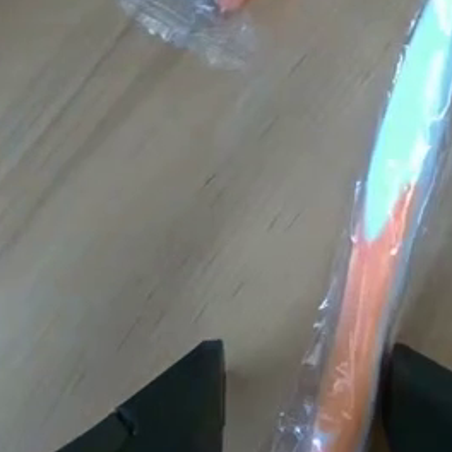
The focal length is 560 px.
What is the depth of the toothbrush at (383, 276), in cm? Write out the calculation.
Actual size ~ 1.2 cm
Edge pixels: (349, 267), (403, 281)
Apparent size = sqrt((403 - 349)**2 + (281 - 267)**2) = 56 px
Depth = focal length * actual size / apparent size = 560 * 1.2 / 56 = 12.0 cm
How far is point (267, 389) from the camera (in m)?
0.114
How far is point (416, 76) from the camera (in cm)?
12.5
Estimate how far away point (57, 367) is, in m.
0.114
